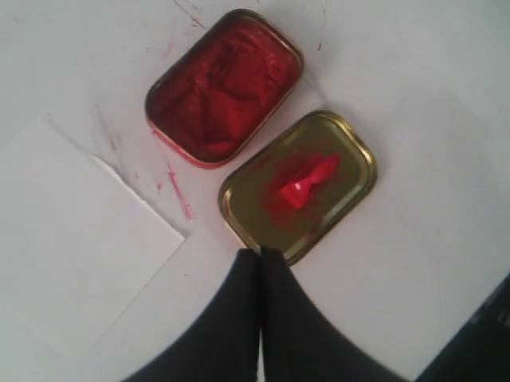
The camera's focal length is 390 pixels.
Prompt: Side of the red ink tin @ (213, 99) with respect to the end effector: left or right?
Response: left

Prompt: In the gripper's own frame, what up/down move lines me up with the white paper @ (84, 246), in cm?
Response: 7.3 cm down

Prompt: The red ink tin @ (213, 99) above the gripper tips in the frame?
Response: yes

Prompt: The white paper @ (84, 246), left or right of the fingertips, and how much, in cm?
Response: 12.1 cm left

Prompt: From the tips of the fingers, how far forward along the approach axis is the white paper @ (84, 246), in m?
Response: 0.140 m

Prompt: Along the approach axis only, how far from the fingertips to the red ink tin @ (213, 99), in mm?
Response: 215 mm

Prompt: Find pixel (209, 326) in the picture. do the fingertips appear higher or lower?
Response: higher

